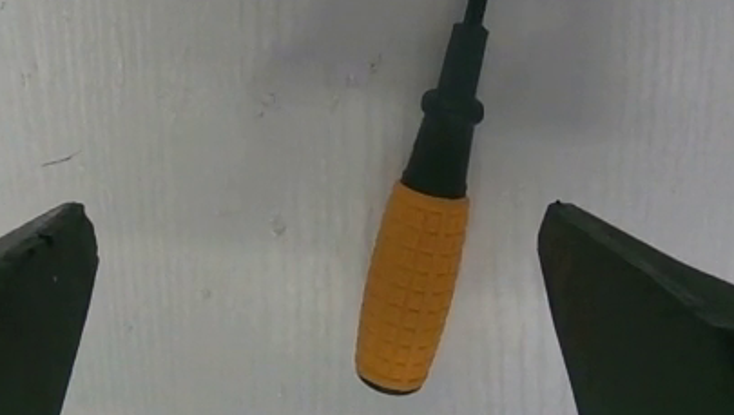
more distant: the screwdriver near (426,227) or the spot at pixel (372,395) ... The spot at pixel (372,395).
the spot at pixel (635,71) vs the spot at pixel (158,202) farther ... The spot at pixel (158,202).
estimated depth of the spot at pixel (263,171) ... 21.3 cm.
the spot at pixel (193,290) distance to camera ... 23.0 cm.
farther object (the spot at pixel (666,356) | the spot at pixel (133,245)) ... The spot at pixel (133,245).
